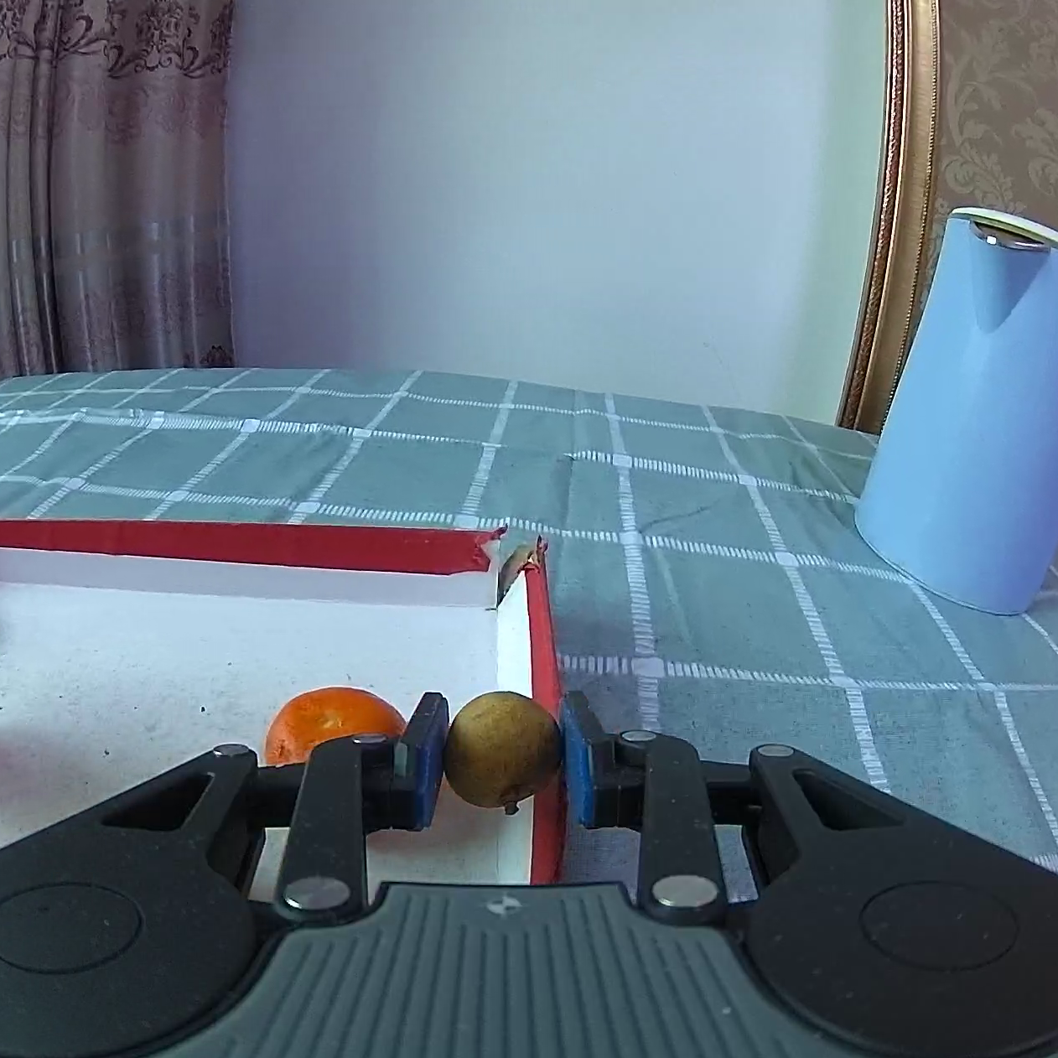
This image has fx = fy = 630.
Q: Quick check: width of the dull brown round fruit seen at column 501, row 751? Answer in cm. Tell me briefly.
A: Looks like 2.5 centimetres.
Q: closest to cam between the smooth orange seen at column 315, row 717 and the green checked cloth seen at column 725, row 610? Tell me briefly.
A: The smooth orange, by the look of it.
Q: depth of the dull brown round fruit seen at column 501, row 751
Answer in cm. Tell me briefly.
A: Roughly 11.9 centimetres from the viewpoint.
